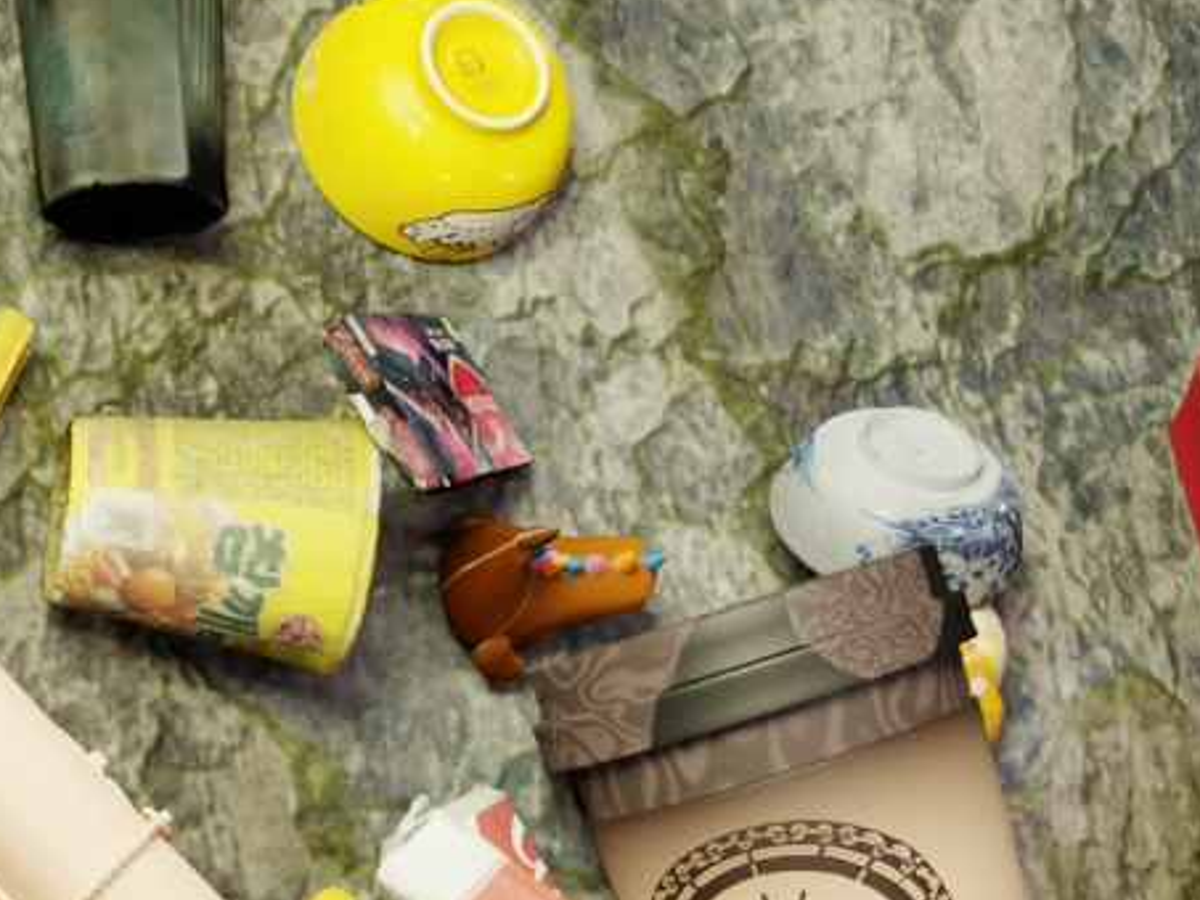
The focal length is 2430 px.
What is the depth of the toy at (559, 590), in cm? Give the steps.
Endpoints: (439, 561), (665, 561)
Real size ≈ 8.7 cm
Apparent size = 665 − 439 = 226 px
Distance = focal length × real size ÷ apparent size = 2430 × 8.7 ÷ 226 = 93.5 cm
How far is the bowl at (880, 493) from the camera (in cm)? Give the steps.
Endpoints: (768, 508), (1022, 508)
Real size ≈ 10.8 cm
Apparent size = 1022 − 768 = 254 px
Distance = focal length × real size ÷ apparent size = 2430 × 10.8 ÷ 254 = 103.3 cm
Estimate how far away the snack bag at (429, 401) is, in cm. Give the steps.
Endpoints: (363, 313), (471, 483)
Real size ≈ 7.7 cm
Apparent size = √((471 − 363)² + (483 − 313)²) = 201 px
Distance = focal length × real size ÷ apparent size = 2430 × 7.7 ÷ 201 = 93.1 cm
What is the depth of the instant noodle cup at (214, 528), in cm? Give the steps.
Endpoints: (56, 545), (376, 543)
Real size ≈ 11.6 cm
Apparent size = √((376 − 56)² + (545 − 543)²) = 320 px
Distance = focal length × real size ÷ apparent size = 2430 × 11.6 ÷ 320 = 88.1 cm
